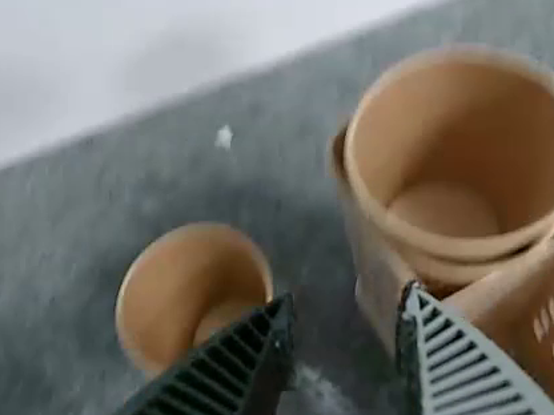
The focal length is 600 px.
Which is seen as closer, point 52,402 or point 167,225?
point 52,402

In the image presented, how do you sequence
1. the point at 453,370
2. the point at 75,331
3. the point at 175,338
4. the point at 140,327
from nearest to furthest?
the point at 453,370 < the point at 140,327 < the point at 175,338 < the point at 75,331

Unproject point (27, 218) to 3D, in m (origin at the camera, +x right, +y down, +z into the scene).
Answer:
(-0.166, 0.008, 0.413)

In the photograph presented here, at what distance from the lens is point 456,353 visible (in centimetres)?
10.6

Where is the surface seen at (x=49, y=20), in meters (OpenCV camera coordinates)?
(-0.128, -0.105, 0.352)

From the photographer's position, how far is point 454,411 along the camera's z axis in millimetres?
90

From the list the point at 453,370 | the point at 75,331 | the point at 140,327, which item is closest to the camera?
the point at 453,370

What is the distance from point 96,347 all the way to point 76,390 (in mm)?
26

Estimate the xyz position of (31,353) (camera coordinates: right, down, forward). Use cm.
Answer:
(-14.6, 8.7, 36.9)

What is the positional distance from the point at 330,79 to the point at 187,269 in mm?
188

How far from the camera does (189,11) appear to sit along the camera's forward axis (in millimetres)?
376

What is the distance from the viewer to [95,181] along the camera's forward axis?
16.48 inches

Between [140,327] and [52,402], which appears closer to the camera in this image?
[140,327]

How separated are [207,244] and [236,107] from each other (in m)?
0.160

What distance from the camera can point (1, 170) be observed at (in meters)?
0.435

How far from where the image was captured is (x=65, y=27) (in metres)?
0.359

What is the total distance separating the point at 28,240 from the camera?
0.405 m

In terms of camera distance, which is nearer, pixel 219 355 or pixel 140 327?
pixel 219 355

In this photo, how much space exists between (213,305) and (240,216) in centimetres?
6.2

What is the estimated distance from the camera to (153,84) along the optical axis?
0.419 metres

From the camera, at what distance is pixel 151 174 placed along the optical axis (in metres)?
0.414

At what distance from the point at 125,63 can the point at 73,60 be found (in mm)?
31
